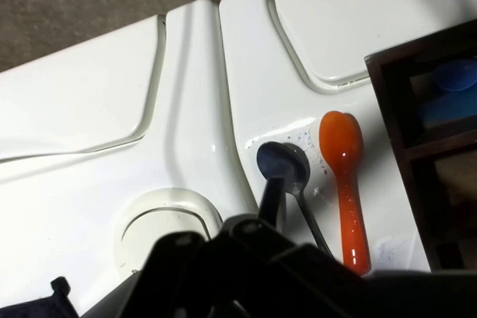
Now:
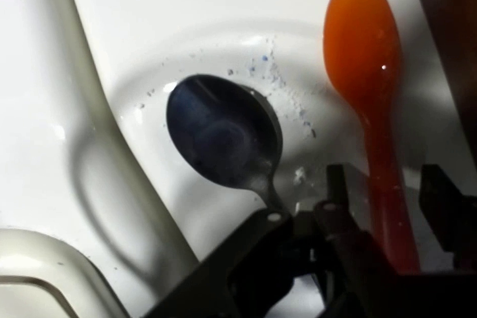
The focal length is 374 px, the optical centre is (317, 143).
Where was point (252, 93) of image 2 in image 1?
[295, 151]
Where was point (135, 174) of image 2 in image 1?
[241, 176]
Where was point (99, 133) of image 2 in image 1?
[229, 155]
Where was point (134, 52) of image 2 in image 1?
[249, 120]
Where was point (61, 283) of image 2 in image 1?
[205, 218]
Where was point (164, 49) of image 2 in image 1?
[262, 121]
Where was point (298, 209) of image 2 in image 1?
[314, 208]
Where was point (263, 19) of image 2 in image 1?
[308, 113]
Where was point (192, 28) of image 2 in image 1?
[276, 113]
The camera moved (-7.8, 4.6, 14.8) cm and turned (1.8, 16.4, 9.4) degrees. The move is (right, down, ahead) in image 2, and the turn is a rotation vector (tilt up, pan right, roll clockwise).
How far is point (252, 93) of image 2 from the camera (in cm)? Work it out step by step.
In image 1: (295, 151)
Lens distortion: small
Without the rotation = (295, 151) rotated by (-1.8, -16.4, -9.4) degrees = (186, 177)
Shift in y = 177 − 93 = 84 px
Pixels from centre = 177 − 143 = 34 px
Depth = (focal length × move down − pixels from centre × move ahead) ÷ shift = (374 × 4.6 − 34 × 14.8) ÷ 84 = (1720.4 − 503.2) ÷ 84 = 1217.2 ÷ 84 = 14.5 cm
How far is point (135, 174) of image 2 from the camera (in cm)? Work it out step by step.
In image 1: (241, 176)
Lens distortion: small
Without the rotation = (241, 176) rotated by (-1.8, -16.4, -9.4) degrees = (128, 215)
Shift in y = 215 − 174 = 41 px
Pixels from centre = 215 − 143 = 72 px
Depth = (focal length × move down − pixels from centre × move ahead) ÷ shift = (374 × 4.6 − 72 × 14.8) ÷ 41 = (1720.4 − 1065.6) ÷ 41 = 654.8 ÷ 41 = 16.0 cm
